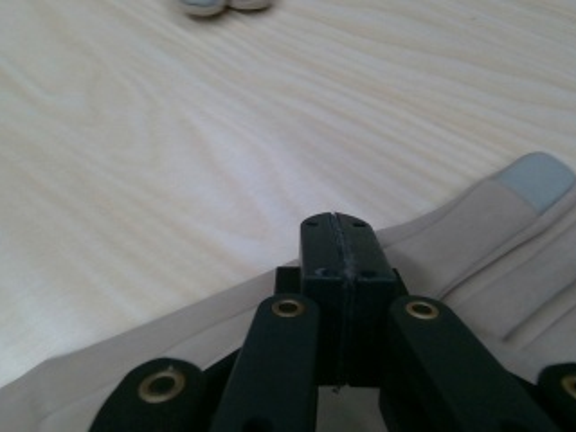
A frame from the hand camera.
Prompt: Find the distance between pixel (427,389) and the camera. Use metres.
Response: 0.055 m.

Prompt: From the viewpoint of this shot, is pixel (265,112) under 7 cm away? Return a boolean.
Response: False

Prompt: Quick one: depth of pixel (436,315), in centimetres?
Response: 6.9 cm.

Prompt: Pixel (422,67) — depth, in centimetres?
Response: 17.8 cm.

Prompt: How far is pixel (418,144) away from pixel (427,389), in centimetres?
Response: 12.2 cm.

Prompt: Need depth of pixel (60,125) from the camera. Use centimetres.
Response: 17.5 cm.

